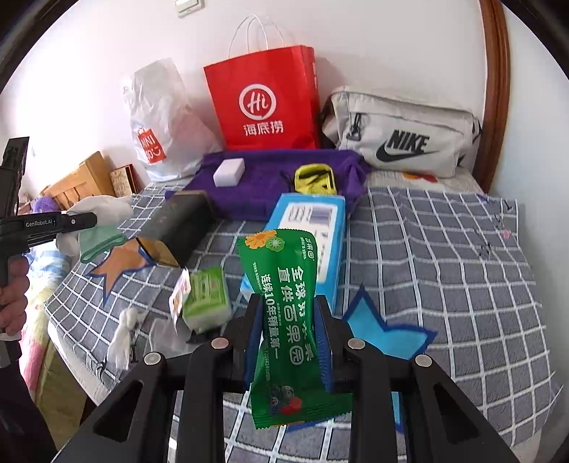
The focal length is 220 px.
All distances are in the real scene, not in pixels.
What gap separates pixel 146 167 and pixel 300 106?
45.2 cm

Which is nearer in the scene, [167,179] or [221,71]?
[221,71]

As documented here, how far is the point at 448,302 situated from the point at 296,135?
43.0 cm

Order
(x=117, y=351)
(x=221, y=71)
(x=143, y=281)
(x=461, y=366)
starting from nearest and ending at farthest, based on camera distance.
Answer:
1. (x=461, y=366)
2. (x=117, y=351)
3. (x=143, y=281)
4. (x=221, y=71)

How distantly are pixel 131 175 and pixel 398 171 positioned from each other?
984 millimetres

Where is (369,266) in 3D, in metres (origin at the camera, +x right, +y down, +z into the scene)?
(0.107, 0.043, 0.268)

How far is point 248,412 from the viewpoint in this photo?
0.523ft

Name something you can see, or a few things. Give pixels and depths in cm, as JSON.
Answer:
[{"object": "crinkly green snack packet", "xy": [284, 305], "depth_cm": 11.7}]

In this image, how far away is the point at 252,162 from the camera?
1.691 feet

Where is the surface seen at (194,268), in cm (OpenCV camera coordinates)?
(-13.3, 5.3, 31.0)

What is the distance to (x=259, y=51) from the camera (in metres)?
0.349

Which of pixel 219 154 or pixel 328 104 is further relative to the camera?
pixel 219 154

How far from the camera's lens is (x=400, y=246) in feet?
0.910

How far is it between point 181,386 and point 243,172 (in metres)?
0.477

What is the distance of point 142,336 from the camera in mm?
230

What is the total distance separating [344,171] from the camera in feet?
1.373

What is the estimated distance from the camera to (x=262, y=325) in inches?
4.23

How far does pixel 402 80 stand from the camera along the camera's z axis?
408mm
